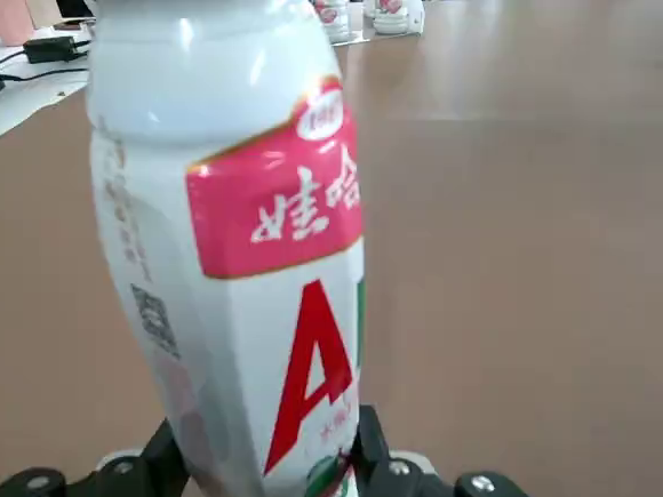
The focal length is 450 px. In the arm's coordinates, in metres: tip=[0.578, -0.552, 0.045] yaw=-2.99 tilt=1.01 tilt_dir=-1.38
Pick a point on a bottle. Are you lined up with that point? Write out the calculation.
Bottle: at (224, 174)
Where the gripper would land if lowered vertically: (287, 485)
Offset right in the picture ≈ 0.006 m (measured in the arm's xy plane; from this camera angle, the point appears left of the landing spot)
Offset up in the picture ≈ -0.030 m (measured in the arm's xy plane; from this camera angle, the point appears above the landing spot)
Picture right, in the arm's axes = (cos(yaw), sin(yaw)) = (cos(-2.99), sin(-2.99)) = (-0.989, -0.151)
Picture up, in the arm's axes = (-sin(yaw), cos(yaw)) = (0.151, -0.989)
Move = offset right × picture right + offset up × picture up = 0.006 × (-0.989, -0.151) + (-0.030) × (0.151, -0.989) = (-0.010, 0.029) m
Target = tip + move = (0.578, -0.552) + (-0.010, 0.029) = (0.568, -0.523) m
Length of the move = √((-0.010)² + 0.029²) = 0.031 m
Lined up (within 0.02 m)? 0.031 ≥ 0.02, so no
